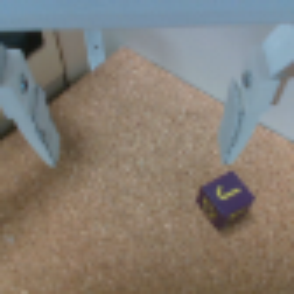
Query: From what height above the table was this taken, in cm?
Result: Approx. 33 centimeters.
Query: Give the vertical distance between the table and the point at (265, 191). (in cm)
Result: Approx. 0 centimeters.
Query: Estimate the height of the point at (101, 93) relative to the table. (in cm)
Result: Approx. 0 centimeters.
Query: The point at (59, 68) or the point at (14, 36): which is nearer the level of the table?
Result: The point at (59, 68).
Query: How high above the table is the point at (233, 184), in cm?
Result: Approx. 3 centimeters.
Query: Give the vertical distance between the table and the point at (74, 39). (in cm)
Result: Approx. 4 centimeters.
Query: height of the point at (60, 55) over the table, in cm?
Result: Approx. 3 centimeters.
